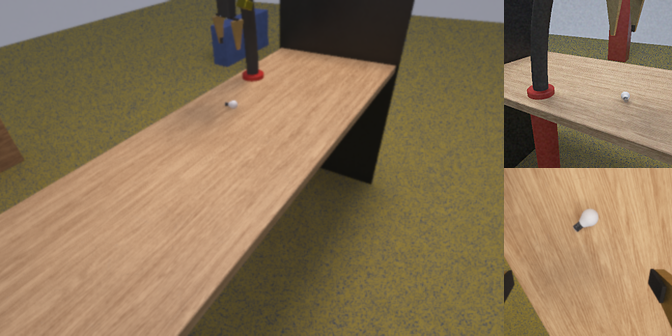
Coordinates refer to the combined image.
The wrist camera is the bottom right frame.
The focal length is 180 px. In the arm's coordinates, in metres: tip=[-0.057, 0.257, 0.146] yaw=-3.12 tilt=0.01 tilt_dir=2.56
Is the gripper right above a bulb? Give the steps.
Bulb: pixel (586, 219)
Going straight down, the gripper lands at: (578, 206)
Offset right in the picture ≈ 0.012 m
Offset up in the picture ≈ -0.014 m
Picture right, in the arm's axes = (cos(yaw), sin(yaw)) = (cos(-3.12), sin(-3.12)) = (-1.000, -0.022)
Picture up, in the arm's axes = (-sin(yaw), cos(yaw)) = (0.022, -1.000)
Move = offset right * picture right + offset up * picture up = 0.012 * (-1.000, -0.022) + (-0.014) * (0.022, -1.000) = (-0.012, 0.014) m
Goal = tip + move = (-0.057, 0.257) + (-0.012, 0.014) = (-0.069, 0.271) m
Distance to move = sqrt((-0.012)^2 + 0.014^2) = 0.018 m
Lined up (within 0.02 m)? 0.018 < 0.02, so yes
